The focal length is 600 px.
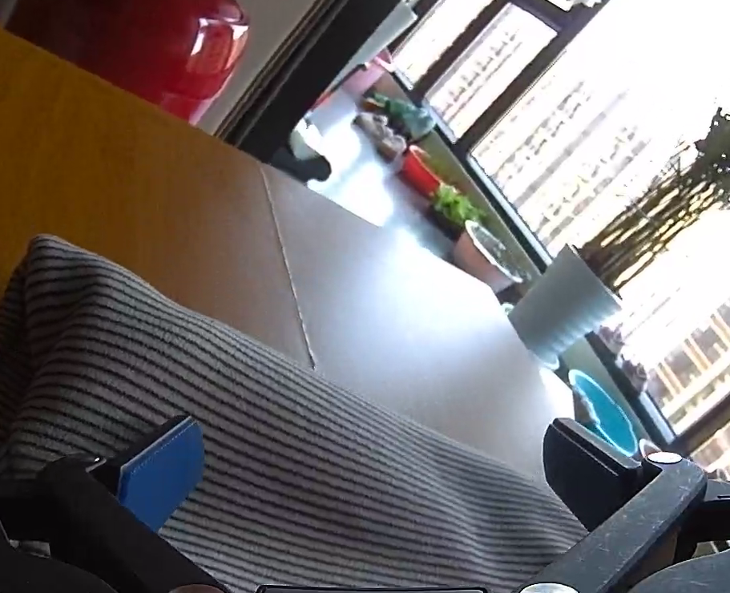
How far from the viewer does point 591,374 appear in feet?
7.092

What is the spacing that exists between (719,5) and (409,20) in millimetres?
1674

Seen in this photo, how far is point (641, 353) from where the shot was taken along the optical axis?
2.159m

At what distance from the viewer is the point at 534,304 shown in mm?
2100

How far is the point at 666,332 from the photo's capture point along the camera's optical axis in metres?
2.103

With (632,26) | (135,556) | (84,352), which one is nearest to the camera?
(135,556)

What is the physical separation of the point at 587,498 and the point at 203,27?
0.573m

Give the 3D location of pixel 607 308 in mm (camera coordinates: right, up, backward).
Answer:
(846, -44, -1974)

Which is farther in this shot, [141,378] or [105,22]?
[105,22]

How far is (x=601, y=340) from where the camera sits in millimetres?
2198

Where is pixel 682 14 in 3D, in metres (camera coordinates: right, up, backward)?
(1.557, 1.375, -2.401)

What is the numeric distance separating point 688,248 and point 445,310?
2.031 metres

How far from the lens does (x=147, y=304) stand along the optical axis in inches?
6.06

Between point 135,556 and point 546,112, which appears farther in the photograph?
point 546,112

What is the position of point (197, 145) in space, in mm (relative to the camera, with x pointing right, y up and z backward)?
(-111, 99, -377)

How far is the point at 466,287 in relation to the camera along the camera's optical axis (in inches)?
21.50

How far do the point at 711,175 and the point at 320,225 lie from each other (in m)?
1.943

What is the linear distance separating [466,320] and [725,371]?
188.5 centimetres

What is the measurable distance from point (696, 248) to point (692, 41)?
1.087 meters

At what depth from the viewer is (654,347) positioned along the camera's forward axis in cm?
212.8

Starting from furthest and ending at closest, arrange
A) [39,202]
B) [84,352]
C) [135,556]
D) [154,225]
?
[154,225] > [39,202] > [84,352] > [135,556]

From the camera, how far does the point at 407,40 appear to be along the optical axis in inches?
156.92

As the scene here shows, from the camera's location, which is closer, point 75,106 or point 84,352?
point 84,352
